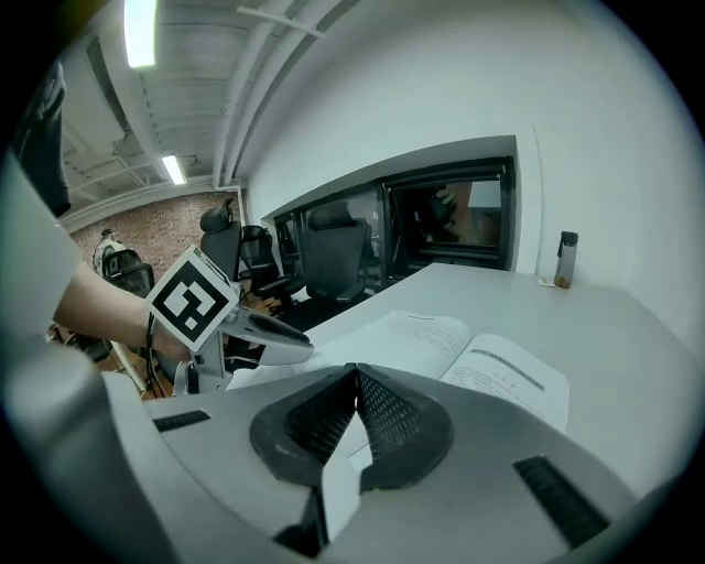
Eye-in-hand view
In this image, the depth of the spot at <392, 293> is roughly five hundred three millimetres.
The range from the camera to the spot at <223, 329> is one hundred twenty-eight millimetres.
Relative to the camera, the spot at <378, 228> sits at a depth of one thousand three hundred sixty-four millimetres.
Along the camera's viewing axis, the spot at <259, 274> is one thousand three hundred ninety-nine millimetres out.
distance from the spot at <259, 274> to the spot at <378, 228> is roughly one thousand one hundred forty millimetres
